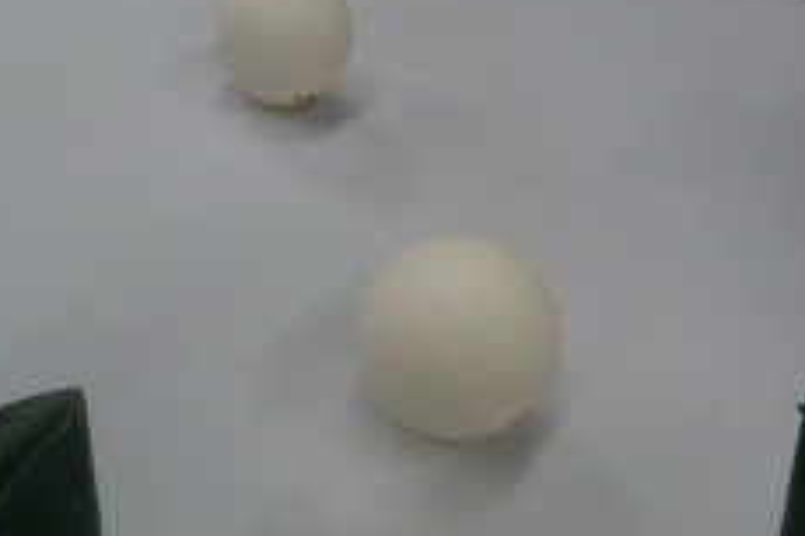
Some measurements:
Question: In a camera frame with z pointing forward, is the z-offset from the small cream-white smooth ball @ [460, 320] to the white ball @ [285, 12] positive or negative?
A. negative B. positive
Answer: B

Question: When rendering a z-buffer whose values increase with distance from the camera, which has the smaller value, the white ball @ [285, 12] or the small cream-white smooth ball @ [460, 320]?
A. the small cream-white smooth ball B. the white ball
Answer: A

Question: If someone said the white ball @ [285, 12] is to the right of the small cream-white smooth ball @ [460, 320] in this photo, would they be wrong?
A. no B. yes
Answer: B

Question: Starting your eye at the white ball @ [285, 12] in the image and moving it to the small cream-white smooth ball @ [460, 320], does your gaze move right or left?
A. right B. left
Answer: A

